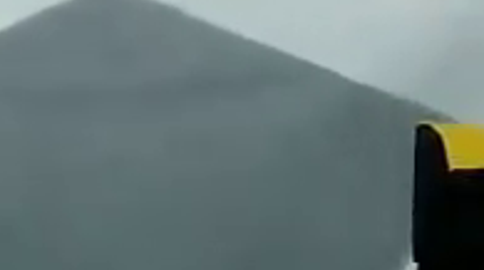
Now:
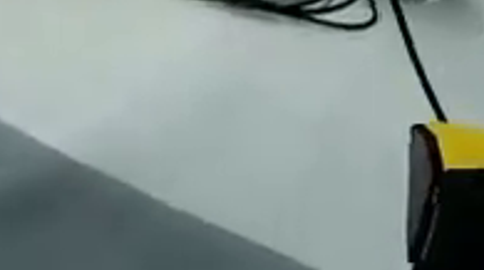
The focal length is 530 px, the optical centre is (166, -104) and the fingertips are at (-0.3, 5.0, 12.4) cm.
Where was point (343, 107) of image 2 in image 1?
[478, 30]
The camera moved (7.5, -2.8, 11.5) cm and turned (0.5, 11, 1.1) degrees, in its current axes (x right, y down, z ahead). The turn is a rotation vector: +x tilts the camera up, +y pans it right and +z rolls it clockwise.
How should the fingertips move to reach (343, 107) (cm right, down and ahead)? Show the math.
Same point in image 1: (478, 30)
Lens distortion: large, but it mostly cancels out here
Corrected for the turn = (478, 30) rotated by (-0.5, -11, -1.1) degrees = (356, 19)
Disparity in y = 19 − 107 = -88 px
Pixels from centre = 19 − (-104) = 123 px
Depth = (focal length × move down − pixels from centre × move ahead) ÷ disparity = (530 × (-2.8) − 123 × 11.5) ÷ (-88) = (-1484 − 1414.5) ÷ (-88) = -2898.5 ÷ (-88) = 32.9 cm
Right of the camera ≈ 12.2 cm
Down from the camera ≈ 14.5 cm
From the fingertips = (right, down, depth) − fingertips = (12.2, 14.5, 32.9) − (-0.3, 5.0, 12.4) = (12.5, 9.5, 20.5) cm
Is that point where the fingertips would close? no
